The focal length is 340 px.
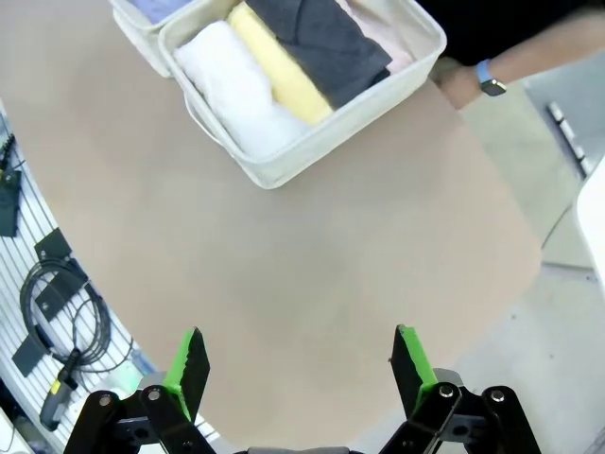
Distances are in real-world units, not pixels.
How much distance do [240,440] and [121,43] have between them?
0.67 metres

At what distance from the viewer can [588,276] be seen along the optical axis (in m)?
0.68

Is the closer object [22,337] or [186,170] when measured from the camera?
[186,170]

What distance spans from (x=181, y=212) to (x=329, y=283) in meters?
0.23

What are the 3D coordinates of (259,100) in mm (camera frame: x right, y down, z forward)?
(-48, -150, 362)

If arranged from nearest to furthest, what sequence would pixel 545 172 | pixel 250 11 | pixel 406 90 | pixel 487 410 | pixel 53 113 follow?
pixel 487 410 < pixel 250 11 < pixel 406 90 < pixel 53 113 < pixel 545 172

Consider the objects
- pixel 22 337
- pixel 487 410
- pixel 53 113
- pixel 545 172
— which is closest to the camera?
pixel 487 410

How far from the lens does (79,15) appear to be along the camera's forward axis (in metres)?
0.44

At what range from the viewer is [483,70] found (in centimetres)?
45.1

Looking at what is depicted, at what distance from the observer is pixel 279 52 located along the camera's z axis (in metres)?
0.38

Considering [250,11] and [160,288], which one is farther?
[160,288]

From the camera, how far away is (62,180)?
444 millimetres

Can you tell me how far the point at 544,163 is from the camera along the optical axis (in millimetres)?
1412

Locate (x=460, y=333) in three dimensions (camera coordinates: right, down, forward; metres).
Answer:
(0.243, 0.151, 0.477)

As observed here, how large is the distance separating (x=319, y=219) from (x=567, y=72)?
6.726 feet

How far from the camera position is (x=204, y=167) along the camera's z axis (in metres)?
0.46

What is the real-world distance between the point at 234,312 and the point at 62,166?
1.177 feet

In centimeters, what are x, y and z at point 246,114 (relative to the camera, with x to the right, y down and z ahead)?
(-6.3, -13.3, 36.1)

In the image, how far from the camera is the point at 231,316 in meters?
0.46

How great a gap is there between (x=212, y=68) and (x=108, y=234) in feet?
0.92

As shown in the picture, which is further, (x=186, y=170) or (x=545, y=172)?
(x=545, y=172)

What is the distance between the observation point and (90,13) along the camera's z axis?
1.442ft

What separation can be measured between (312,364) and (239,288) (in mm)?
150
